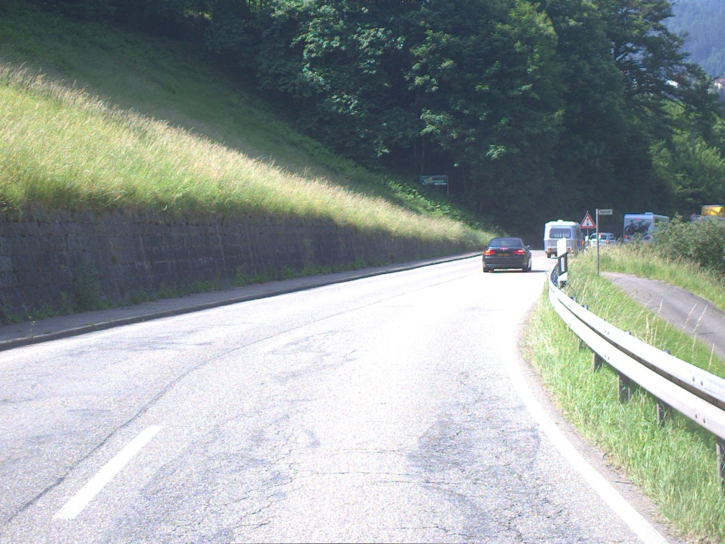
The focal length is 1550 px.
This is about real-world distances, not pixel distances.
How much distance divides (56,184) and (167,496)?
67.9ft

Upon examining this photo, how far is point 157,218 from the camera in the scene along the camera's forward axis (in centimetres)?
3539

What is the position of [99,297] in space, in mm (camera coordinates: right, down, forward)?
(-5042, 490, 29722)

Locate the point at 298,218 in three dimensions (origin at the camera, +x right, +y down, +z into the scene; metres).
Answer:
(-2.08, -1.73, 50.78)

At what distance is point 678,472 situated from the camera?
350 inches

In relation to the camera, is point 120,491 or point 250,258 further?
point 250,258

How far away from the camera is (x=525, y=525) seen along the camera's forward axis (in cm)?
835

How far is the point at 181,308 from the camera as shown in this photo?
100 ft

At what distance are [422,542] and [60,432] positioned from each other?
199 inches

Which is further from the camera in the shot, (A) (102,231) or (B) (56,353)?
(A) (102,231)

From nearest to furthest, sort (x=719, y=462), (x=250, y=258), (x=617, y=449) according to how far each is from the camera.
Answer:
(x=719, y=462) → (x=617, y=449) → (x=250, y=258)

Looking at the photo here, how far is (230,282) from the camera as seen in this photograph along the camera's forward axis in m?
40.3

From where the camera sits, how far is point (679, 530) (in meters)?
8.19

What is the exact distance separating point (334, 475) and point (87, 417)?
3.88m

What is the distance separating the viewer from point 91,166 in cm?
3197

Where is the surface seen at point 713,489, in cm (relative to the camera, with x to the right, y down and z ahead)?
(190, 117, 843)

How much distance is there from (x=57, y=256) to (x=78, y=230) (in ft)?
4.99

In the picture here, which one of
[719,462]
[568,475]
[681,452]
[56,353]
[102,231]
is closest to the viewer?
[719,462]

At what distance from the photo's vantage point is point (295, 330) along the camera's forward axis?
23680 millimetres

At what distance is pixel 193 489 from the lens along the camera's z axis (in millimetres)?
9524

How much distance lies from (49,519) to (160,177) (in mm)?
28889

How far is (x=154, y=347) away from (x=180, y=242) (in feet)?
52.7

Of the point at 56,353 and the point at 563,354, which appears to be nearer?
the point at 563,354
